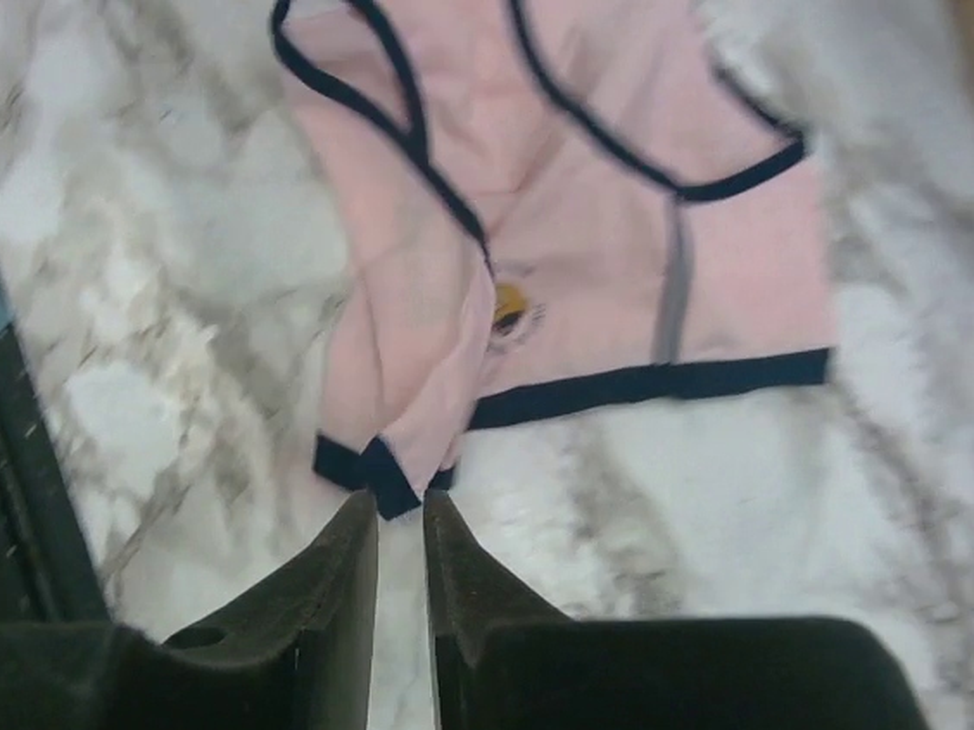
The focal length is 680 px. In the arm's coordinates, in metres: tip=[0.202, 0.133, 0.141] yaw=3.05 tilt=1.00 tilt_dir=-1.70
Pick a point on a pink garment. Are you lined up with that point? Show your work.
Pink garment: pixel (584, 225)
Spot straight below the gripper: (394, 506)
Offset right in the picture ≈ 0.081 m
Offset up in the picture ≈ 0.117 m
Picture right, in the arm's axes = (cos(yaw), sin(yaw)) = (cos(3.05), sin(3.05)) = (-0.996, 0.091)
Picture up, in the arm's axes = (-sin(yaw), cos(yaw)) = (-0.091, -0.996)
Move = offset right × picture right + offset up × picture up = 0.081 × (-0.996, 0.091) + 0.117 × (-0.091, -0.996) = (-0.091, -0.109) m
New position = tip + move = (0.202, 0.133) + (-0.091, -0.109) = (0.111, 0.024) m
Distance to move = √((-0.091)² + (-0.109)²) = 0.142 m
Lined up (within 0.02 m)? 0.142 ≥ 0.02, so no
